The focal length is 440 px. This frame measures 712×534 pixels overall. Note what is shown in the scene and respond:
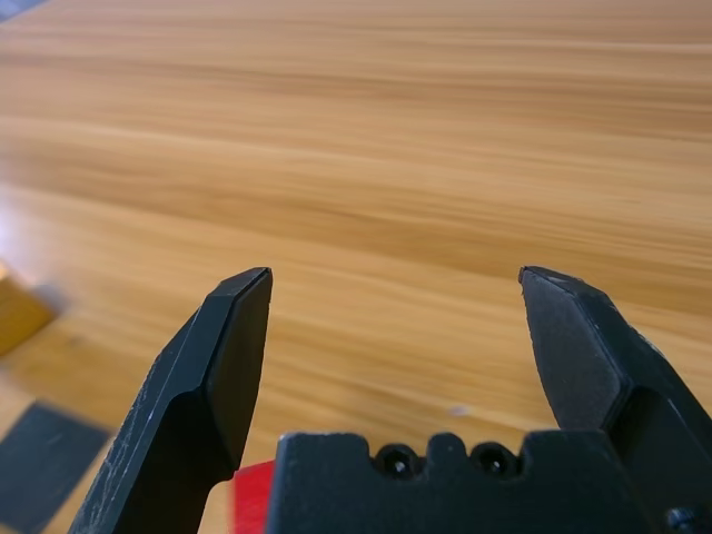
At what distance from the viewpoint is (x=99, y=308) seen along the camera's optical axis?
0.265 meters

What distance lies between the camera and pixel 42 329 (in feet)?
0.855

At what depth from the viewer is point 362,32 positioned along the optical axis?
0.488 metres

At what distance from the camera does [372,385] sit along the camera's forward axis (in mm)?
208

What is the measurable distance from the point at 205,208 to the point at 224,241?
4.3cm

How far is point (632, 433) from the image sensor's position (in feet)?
0.257

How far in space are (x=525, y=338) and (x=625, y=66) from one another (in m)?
0.298

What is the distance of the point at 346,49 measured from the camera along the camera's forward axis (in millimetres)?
464

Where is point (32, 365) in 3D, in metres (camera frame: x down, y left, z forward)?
(0.057, 0.178, 0.244)

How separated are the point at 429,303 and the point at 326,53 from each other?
34.1 centimetres

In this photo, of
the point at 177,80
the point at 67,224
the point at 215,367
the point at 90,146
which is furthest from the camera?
the point at 177,80

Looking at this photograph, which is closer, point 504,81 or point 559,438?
point 559,438

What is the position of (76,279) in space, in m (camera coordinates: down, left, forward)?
(0.010, 0.179, 0.286)

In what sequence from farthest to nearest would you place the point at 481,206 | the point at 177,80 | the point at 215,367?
the point at 177,80, the point at 481,206, the point at 215,367

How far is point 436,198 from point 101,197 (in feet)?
0.854

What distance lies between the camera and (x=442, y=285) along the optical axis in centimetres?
24.2

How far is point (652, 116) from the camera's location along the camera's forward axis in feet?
1.038

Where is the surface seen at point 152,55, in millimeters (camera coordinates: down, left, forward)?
(-258, 239, 532)

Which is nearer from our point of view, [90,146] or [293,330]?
[293,330]

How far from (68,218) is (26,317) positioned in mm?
111

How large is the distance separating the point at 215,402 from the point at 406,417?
0.133 metres

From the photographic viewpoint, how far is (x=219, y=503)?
0.601ft

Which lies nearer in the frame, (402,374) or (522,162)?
(402,374)
